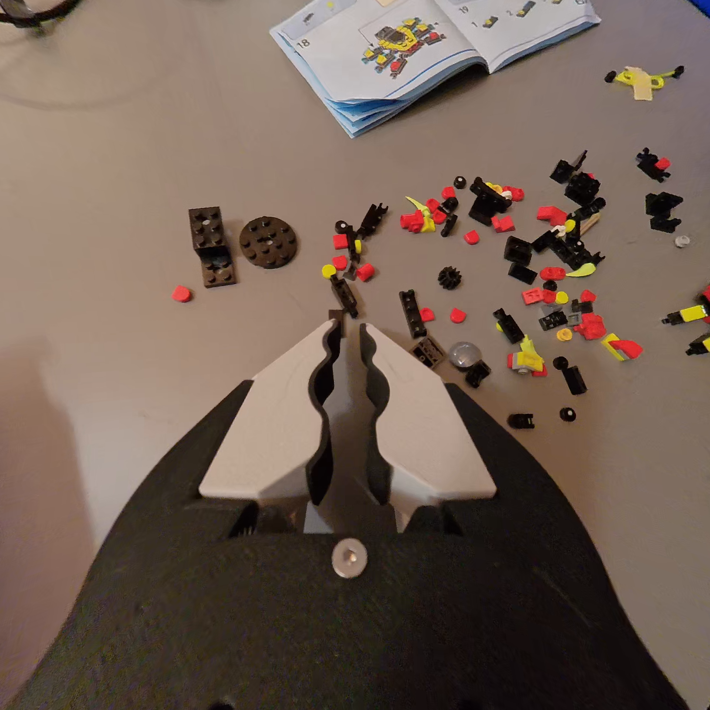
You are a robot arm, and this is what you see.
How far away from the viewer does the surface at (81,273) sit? Somewhere near 157 mm.
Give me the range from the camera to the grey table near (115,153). 174 mm from the camera.
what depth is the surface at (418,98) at 205 mm.
